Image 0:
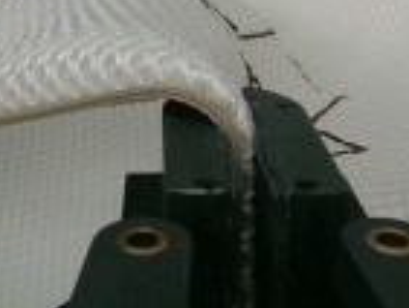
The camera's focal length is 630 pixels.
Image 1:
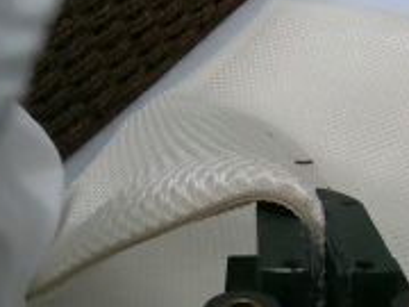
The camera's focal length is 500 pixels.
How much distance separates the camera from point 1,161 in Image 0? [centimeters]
22.0

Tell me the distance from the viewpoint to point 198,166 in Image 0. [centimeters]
8.5

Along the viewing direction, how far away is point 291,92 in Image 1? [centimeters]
29.8

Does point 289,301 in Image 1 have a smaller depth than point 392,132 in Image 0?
Yes

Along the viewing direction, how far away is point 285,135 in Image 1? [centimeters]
26.7

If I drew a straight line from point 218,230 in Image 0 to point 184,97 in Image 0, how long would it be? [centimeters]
2.5

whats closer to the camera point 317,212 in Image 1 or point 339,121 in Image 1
point 317,212 in Image 1

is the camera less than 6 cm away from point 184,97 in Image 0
No

